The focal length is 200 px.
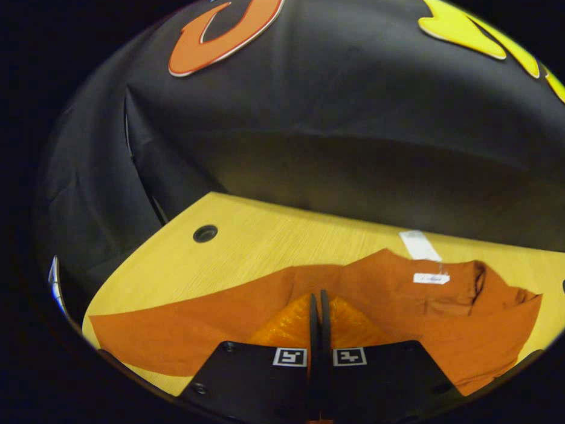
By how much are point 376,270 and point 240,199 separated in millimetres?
348

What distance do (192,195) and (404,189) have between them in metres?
0.538

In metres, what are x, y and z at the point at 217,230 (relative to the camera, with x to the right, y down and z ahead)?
(-0.133, 0.042, 0.377)

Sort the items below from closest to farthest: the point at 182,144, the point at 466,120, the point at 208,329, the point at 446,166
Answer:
the point at 466,120, the point at 446,166, the point at 208,329, the point at 182,144

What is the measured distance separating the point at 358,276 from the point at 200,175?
0.424m

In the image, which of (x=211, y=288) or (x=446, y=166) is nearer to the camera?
(x=446, y=166)

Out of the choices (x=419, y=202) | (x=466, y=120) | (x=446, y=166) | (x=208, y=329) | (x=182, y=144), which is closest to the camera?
(x=466, y=120)

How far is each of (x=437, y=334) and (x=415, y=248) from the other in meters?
0.176

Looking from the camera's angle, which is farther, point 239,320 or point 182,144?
point 182,144

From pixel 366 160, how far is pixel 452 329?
0.905 ft

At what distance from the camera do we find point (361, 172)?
25.2 cm

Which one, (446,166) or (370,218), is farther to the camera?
(370,218)

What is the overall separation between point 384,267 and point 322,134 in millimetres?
218

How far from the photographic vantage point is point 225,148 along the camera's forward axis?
329mm

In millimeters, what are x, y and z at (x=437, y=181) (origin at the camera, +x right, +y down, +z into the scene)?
(204, -49, 195)

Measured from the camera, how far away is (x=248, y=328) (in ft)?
0.642

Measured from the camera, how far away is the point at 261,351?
6.6 centimetres

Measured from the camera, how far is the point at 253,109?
0.801ft

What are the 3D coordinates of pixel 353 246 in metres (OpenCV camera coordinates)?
(0.115, 0.065, 0.298)

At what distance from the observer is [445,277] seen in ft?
0.625

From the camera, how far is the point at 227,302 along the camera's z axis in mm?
234

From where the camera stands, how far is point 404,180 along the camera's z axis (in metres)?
0.225

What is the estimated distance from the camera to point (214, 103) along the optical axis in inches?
9.78
